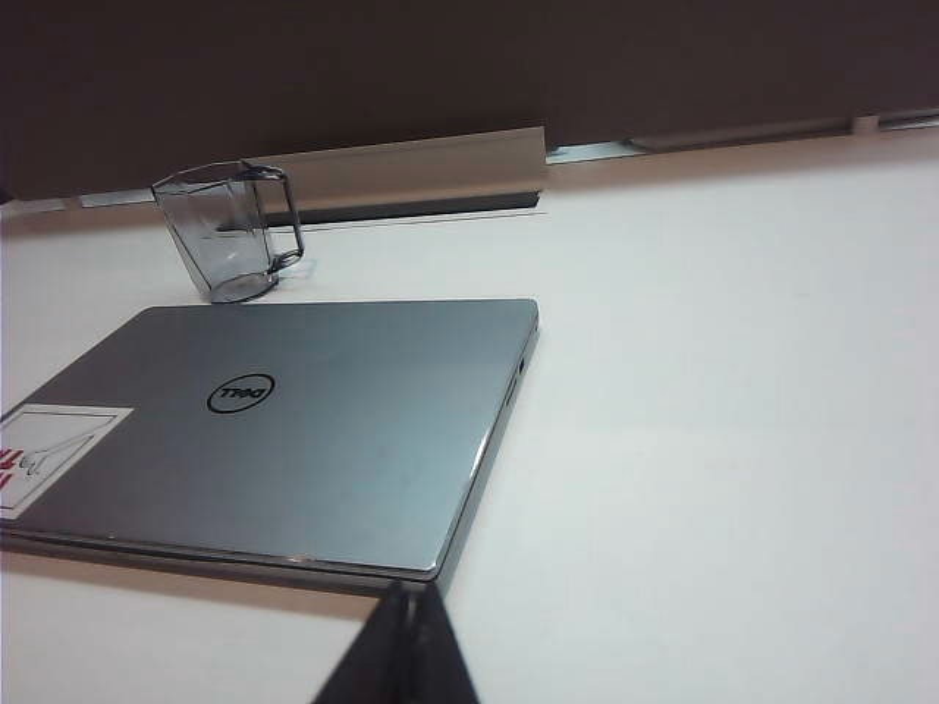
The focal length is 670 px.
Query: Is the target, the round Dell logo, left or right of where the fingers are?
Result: left
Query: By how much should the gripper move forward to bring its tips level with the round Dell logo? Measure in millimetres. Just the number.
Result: 264
